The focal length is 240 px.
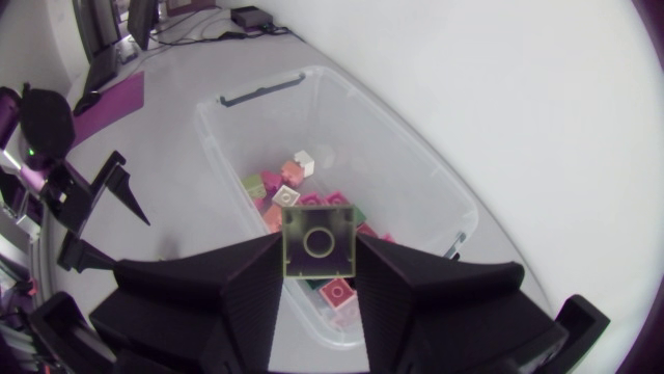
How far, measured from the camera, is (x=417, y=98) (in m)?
0.49

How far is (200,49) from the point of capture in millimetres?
673

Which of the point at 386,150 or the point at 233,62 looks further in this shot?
the point at 233,62

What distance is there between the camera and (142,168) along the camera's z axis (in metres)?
0.37

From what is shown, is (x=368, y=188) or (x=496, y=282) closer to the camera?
(x=496, y=282)

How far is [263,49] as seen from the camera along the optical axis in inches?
27.04

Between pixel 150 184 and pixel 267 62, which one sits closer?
pixel 150 184

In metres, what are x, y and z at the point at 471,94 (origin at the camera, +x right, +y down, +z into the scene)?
(0.291, -0.158, 0.376)

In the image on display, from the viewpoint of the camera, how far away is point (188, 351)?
0.03 m

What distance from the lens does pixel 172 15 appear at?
1334mm

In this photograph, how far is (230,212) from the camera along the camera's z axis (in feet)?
1.15

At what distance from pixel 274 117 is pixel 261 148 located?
0.05 m

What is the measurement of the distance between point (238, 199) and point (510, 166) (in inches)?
18.56

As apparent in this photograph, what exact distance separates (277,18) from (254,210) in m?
0.96

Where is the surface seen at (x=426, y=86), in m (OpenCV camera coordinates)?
(0.230, -0.195, 0.460)

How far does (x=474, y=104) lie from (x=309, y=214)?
43.8 cm

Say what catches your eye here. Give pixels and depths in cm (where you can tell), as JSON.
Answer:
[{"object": "yellow-green brick", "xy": [320, 241], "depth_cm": 10.3}, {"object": "clear container", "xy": [415, 166]}]

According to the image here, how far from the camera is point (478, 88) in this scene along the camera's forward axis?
1.166 feet
